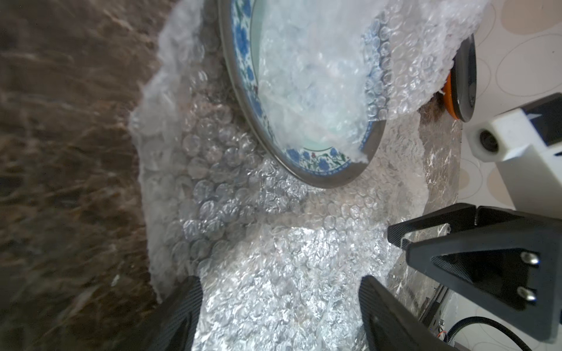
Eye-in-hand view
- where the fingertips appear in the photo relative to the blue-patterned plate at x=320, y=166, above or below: Below.
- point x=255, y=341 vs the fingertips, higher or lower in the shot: Lower.
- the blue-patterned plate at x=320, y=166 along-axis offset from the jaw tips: 2.4 in.
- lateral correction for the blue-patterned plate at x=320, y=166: Right.
